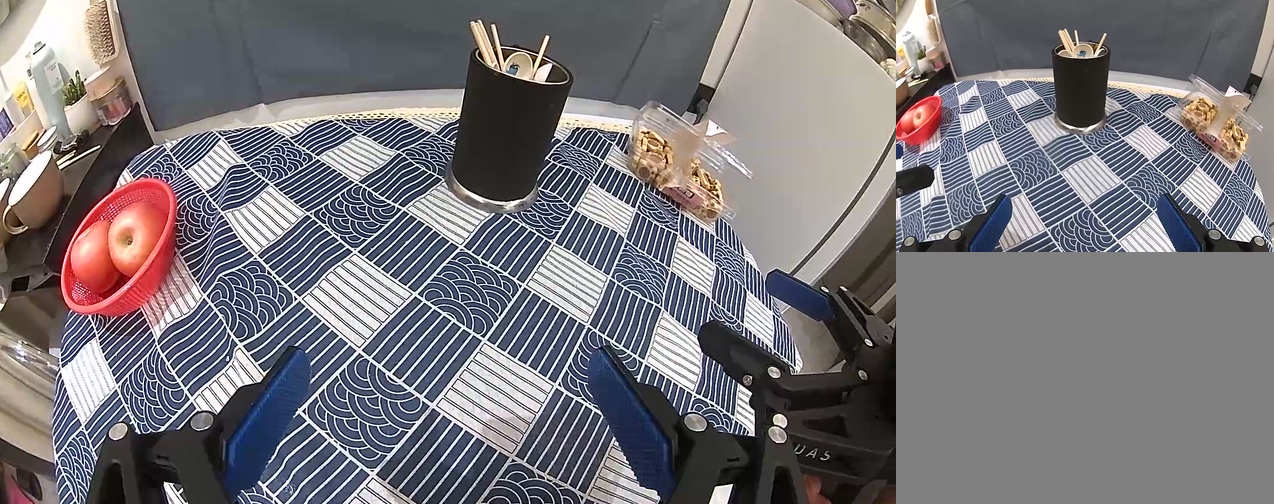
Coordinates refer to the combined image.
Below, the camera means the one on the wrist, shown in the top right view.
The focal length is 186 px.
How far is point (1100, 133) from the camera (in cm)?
38.8
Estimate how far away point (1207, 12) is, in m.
0.350
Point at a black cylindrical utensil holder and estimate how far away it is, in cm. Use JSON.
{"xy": [1080, 88], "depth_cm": 31.7}
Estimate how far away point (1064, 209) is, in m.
0.275
